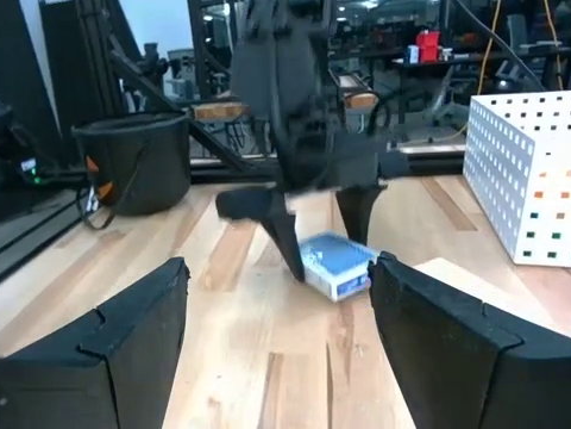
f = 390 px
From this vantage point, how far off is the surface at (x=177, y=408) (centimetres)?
About 25.5 cm from the camera.

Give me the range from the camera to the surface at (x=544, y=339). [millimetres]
Estimated at 67 mm.

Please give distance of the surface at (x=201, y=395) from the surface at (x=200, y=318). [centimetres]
About 8.5 cm.

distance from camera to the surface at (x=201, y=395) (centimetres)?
It's roughly 26.5 cm from the lens.

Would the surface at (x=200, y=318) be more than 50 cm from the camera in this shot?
no

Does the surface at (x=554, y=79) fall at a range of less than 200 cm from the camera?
no

